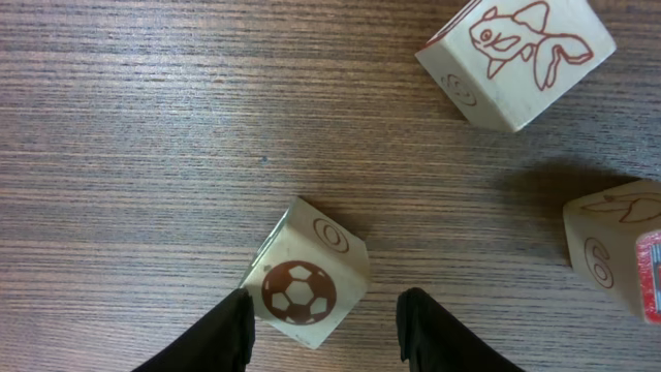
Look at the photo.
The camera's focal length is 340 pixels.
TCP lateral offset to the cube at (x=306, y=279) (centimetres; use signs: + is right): -0.6
